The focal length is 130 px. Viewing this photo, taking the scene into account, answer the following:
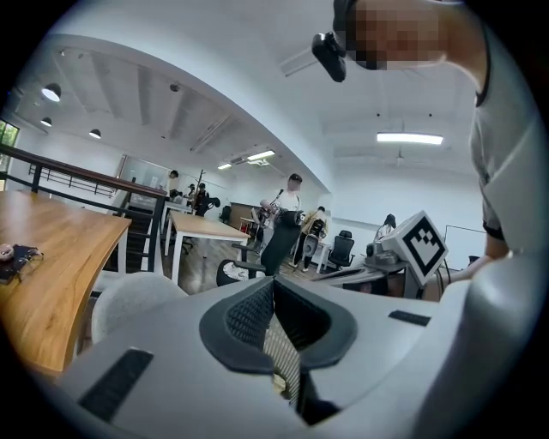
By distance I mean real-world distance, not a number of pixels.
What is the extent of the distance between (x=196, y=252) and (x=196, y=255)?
157 millimetres

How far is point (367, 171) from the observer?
9.398 feet

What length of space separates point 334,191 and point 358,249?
1.646 meters

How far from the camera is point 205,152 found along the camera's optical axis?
5.097 metres

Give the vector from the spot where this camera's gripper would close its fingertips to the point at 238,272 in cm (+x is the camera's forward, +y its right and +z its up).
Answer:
(94.4, -30.8, -43.0)

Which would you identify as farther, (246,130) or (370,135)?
(246,130)

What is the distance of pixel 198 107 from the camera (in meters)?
2.486

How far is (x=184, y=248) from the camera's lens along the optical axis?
194.4 cm

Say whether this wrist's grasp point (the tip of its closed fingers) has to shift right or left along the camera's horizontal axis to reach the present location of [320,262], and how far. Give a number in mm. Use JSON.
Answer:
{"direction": "right", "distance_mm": 1083}

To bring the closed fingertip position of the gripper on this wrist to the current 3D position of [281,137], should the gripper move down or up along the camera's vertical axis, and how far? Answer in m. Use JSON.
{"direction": "up", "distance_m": 1.149}

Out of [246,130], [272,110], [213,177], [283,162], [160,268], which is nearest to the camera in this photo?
[160,268]

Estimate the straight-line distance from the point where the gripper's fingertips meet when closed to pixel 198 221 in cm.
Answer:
169.1

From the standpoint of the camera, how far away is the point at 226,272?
1.010 m

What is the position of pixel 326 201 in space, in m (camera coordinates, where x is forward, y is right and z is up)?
(3.357, 1.439, 0.427)

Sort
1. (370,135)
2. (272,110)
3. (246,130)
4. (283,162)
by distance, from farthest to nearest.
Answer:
(283,162), (246,130), (370,135), (272,110)

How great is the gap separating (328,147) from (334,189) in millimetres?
1151

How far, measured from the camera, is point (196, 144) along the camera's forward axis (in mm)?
4343

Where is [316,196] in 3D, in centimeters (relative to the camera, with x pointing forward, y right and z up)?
(363.3, 126.6, 58.3)

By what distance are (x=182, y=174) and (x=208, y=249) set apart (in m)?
4.171

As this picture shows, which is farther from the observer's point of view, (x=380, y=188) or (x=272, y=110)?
(x=380, y=188)

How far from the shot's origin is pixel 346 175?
10.466ft

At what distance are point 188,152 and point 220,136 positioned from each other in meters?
2.123

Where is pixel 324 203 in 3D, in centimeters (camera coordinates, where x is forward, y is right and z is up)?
(337.0, 139.2, 35.7)

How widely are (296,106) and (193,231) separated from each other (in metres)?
2.332

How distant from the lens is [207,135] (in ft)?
11.874

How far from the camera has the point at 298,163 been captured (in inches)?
85.30

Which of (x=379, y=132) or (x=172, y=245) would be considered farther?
(x=172, y=245)
